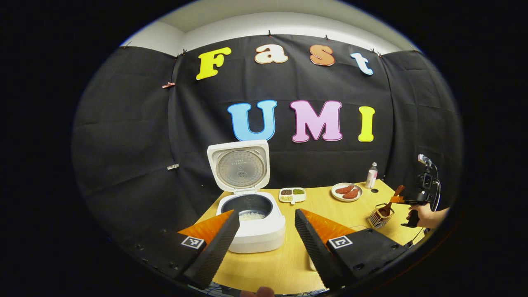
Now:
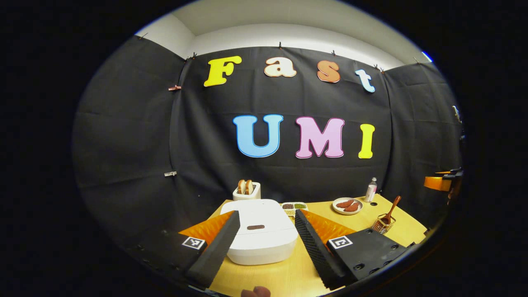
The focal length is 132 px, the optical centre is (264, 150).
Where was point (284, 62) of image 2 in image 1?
[275, 49]
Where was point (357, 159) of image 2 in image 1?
[357, 142]
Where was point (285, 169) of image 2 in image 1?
[282, 154]
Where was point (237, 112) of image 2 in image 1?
[231, 101]
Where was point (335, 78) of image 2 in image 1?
[329, 61]
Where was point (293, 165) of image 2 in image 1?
[290, 149]
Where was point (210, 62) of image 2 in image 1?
[200, 56]
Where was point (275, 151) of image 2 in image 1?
[271, 136]
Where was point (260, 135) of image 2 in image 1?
[255, 121]
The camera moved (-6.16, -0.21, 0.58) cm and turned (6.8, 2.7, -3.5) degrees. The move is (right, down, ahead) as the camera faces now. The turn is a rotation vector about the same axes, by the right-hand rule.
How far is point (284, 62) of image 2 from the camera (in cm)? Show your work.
Same point in image 1: (275, 49)
Lens distortion: too large to triangulate
Estimated depth ≈ 79.6 cm
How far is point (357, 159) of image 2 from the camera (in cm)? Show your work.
Same point in image 1: (357, 142)
Lens distortion: too large to triangulate
Estimated depth ≈ 80.9 cm
